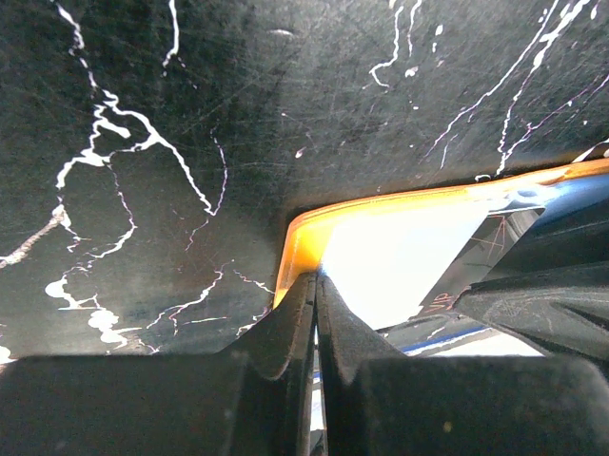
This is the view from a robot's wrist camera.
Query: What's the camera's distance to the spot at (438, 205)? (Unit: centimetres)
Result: 12.8
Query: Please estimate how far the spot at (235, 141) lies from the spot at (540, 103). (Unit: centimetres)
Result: 8.0
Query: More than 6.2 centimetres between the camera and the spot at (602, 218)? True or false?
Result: True.
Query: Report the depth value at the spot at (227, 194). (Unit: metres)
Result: 0.098
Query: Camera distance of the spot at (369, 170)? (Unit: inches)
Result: 4.2
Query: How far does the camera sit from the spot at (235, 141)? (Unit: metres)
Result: 0.084
